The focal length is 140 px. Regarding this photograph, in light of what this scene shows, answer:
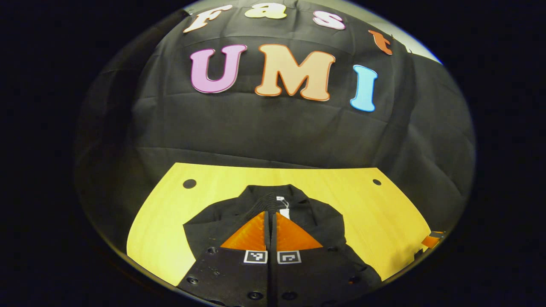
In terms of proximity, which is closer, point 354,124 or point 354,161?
point 354,124

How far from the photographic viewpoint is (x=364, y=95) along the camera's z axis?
0.48 m

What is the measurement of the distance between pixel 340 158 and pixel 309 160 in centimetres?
18.4

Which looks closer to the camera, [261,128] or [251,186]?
[251,186]

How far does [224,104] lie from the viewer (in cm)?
53.9

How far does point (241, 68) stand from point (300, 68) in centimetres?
24.6

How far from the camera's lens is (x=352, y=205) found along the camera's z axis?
14.85 inches

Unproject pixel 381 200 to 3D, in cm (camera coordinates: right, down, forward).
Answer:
(44.4, 20.8, 38.8)

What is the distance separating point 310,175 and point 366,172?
34.3 cm

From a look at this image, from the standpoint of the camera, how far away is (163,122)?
0.55 meters

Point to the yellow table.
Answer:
(384, 221)

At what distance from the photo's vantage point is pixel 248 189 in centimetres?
39.8

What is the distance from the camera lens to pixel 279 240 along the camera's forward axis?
0.09 metres

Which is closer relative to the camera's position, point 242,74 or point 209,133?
point 242,74

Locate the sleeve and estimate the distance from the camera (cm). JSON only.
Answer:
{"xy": [206, 224], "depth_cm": 25.7}

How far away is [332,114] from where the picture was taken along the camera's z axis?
1.803ft

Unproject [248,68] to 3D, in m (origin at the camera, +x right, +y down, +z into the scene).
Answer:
(-0.103, -0.419, 0.452)

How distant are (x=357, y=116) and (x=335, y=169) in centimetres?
31.9

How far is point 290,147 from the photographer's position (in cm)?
64.1
